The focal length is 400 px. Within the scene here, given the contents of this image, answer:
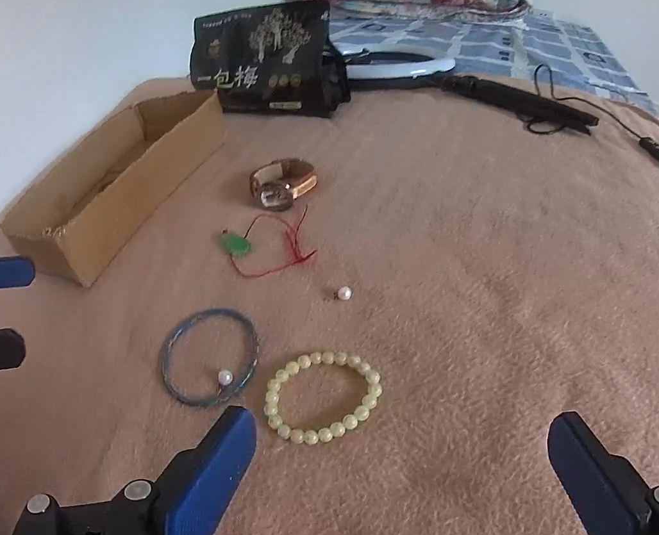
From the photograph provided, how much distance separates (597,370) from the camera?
7.37 inches

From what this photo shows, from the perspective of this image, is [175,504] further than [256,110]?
No

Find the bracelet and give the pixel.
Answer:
(319, 437)

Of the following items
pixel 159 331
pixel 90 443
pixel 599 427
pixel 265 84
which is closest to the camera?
pixel 599 427

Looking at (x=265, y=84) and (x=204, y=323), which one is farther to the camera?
(x=265, y=84)

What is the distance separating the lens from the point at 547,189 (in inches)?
12.28

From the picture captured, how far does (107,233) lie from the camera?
1.040 feet

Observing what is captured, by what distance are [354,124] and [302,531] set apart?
1.341 ft

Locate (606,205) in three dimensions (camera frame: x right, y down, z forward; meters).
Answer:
(0.242, -0.061, 0.286)

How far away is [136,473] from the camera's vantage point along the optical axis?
191mm

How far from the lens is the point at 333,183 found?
0.353 metres

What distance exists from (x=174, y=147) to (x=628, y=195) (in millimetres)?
451

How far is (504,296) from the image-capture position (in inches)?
9.35

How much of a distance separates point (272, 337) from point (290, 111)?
13.46 inches

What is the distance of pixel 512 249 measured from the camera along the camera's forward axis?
0.264 metres

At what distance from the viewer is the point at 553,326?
215 millimetres

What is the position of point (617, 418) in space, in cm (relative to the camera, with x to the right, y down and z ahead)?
(15.6, 8.2, 16.3)

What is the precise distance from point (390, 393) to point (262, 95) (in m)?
0.427
